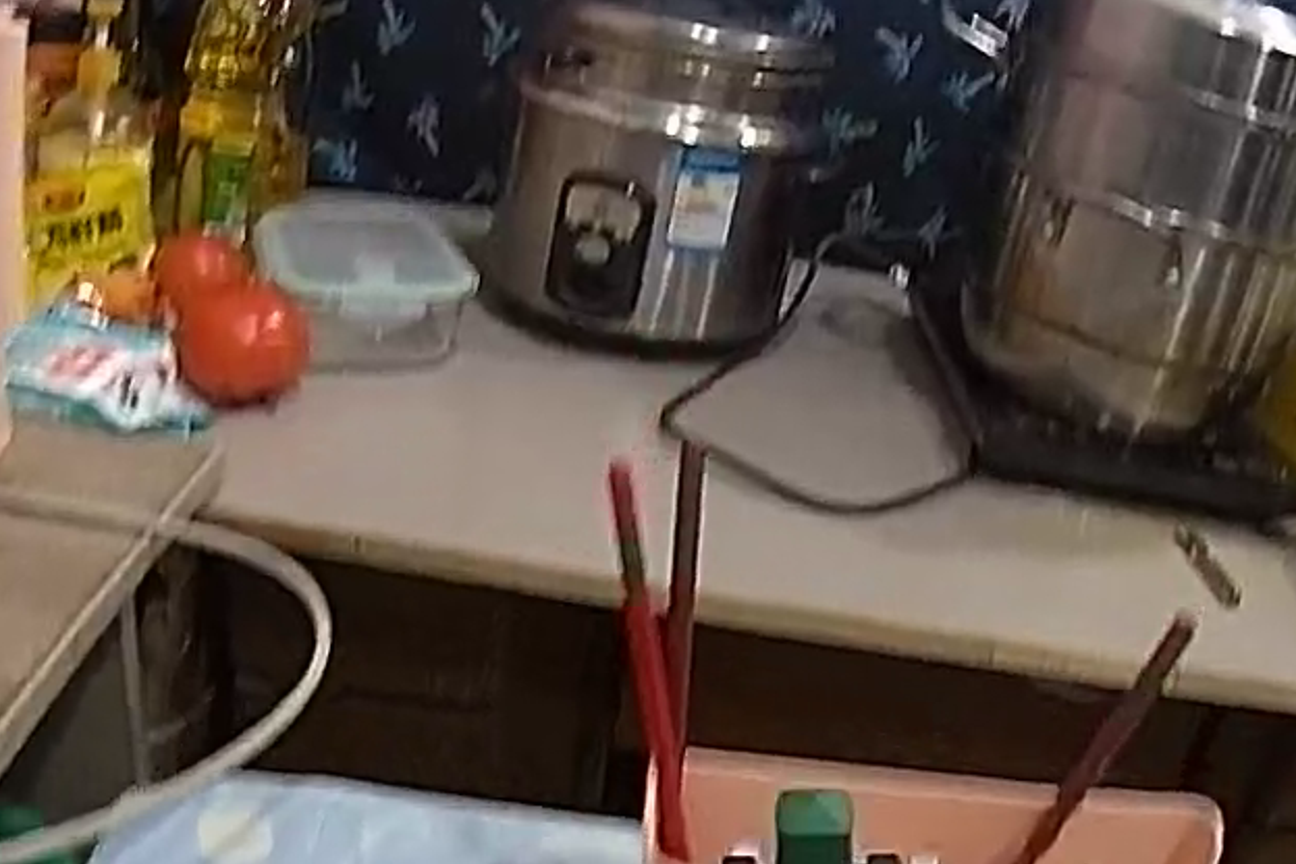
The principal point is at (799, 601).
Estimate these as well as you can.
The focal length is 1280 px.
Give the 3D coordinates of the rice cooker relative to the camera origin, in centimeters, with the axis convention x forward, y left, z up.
(87.9, 11.2, 26.5)
